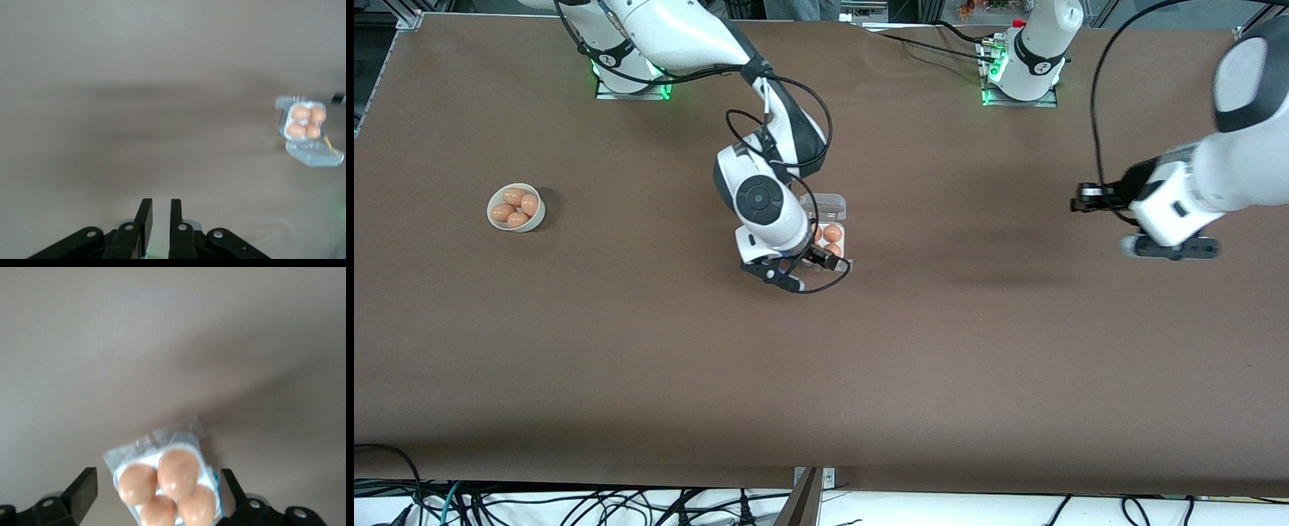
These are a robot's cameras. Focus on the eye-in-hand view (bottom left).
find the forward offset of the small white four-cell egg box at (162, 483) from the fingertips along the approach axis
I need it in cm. 3.7 cm.
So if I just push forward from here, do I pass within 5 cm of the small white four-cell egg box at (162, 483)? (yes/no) Yes.
